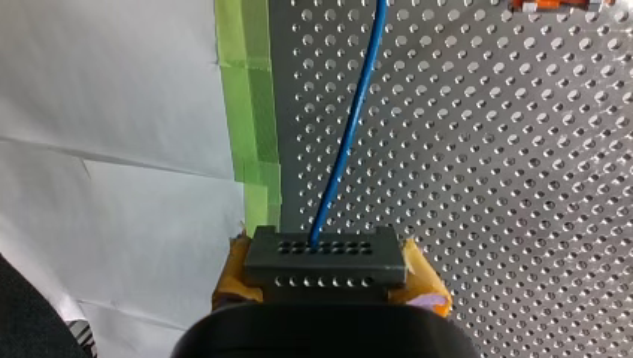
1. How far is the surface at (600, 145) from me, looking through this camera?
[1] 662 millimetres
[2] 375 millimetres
2
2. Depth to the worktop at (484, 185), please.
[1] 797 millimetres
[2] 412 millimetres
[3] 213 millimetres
2
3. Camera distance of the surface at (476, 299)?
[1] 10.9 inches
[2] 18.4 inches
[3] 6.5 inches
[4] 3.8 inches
2
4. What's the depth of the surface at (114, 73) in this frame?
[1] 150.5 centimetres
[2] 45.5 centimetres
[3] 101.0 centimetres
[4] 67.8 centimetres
2
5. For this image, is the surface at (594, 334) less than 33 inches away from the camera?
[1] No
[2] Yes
2
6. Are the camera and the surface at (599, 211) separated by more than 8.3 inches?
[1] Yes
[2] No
1
